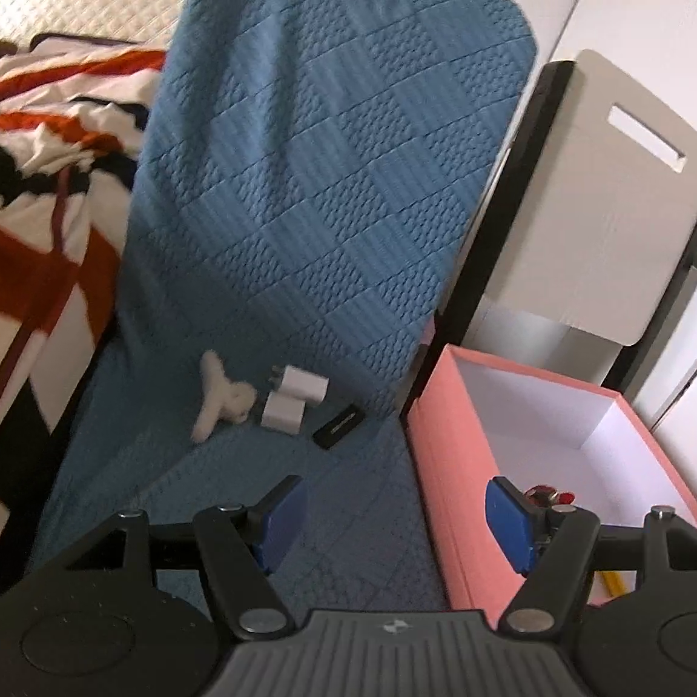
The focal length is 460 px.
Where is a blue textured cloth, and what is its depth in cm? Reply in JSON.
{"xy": [319, 151], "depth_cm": 40.6}
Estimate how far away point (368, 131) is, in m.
0.404
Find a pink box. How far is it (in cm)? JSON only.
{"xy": [470, 447], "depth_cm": 43.8}
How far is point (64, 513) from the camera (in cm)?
30.0
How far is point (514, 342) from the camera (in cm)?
119.7
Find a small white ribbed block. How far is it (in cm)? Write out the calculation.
Pixel: (282, 411)
Edge pixels: (264, 407), (302, 418)
Span in pixels = √((302 - 264)² + (418 - 407)²) = 40 px
Physical span ≈ 4.4 cm
Depth = focal length · physical span / span in pixels = 460 · 4.4 / 40 = 50.6 cm
